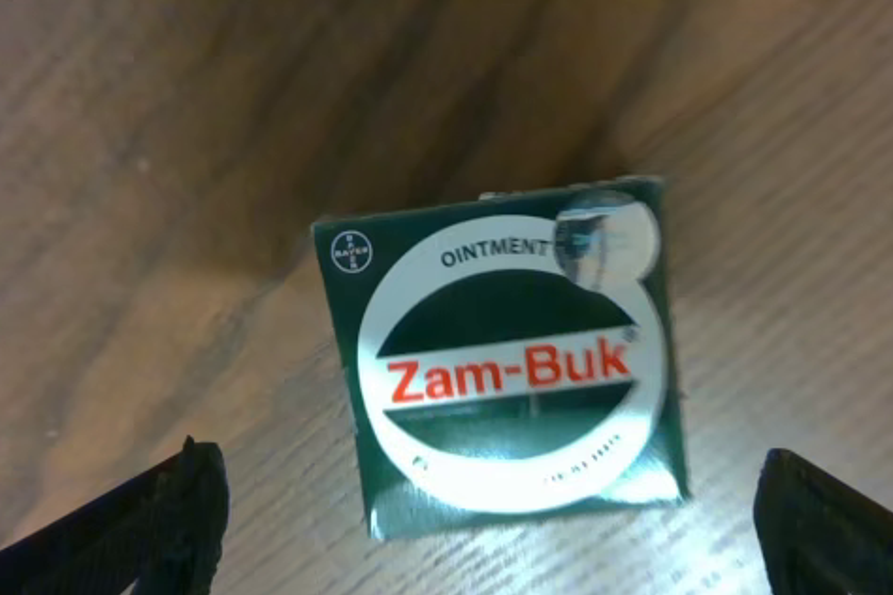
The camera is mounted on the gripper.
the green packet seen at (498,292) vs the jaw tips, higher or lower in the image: Higher
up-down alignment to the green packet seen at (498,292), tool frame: Up 23 mm
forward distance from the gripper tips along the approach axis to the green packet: 25 mm
